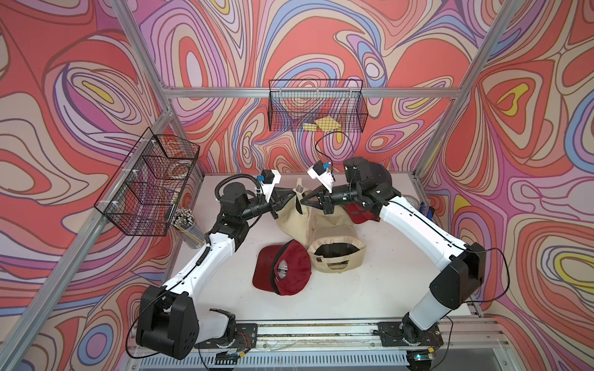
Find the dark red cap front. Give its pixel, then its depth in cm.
(285, 269), 89.0 cm
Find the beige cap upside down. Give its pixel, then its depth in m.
(332, 249), 0.892 m
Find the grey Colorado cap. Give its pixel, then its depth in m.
(369, 173), 0.603 m
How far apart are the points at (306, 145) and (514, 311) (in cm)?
98.7
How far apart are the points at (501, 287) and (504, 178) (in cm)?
36.1
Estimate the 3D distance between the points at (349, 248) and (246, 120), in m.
0.718
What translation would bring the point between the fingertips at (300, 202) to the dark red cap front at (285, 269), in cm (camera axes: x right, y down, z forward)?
-5.8, 27.0, 17.8
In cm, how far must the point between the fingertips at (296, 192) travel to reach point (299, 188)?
1.9
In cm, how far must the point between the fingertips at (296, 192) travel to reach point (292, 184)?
3.4
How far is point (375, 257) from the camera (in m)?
0.936
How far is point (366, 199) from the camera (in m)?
0.574
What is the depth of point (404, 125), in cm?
104.8
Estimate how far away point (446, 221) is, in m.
1.036
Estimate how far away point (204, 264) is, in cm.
49.1
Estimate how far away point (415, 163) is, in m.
1.225
